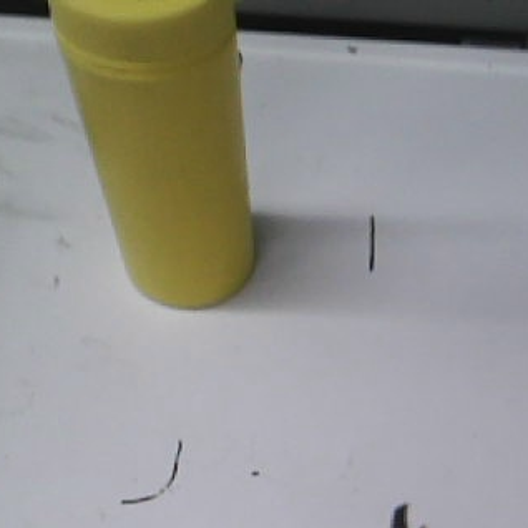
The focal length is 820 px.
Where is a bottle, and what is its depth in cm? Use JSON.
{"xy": [153, 67], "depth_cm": 27.5}
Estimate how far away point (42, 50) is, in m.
0.483
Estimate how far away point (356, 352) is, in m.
0.392
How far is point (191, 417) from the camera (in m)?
0.367
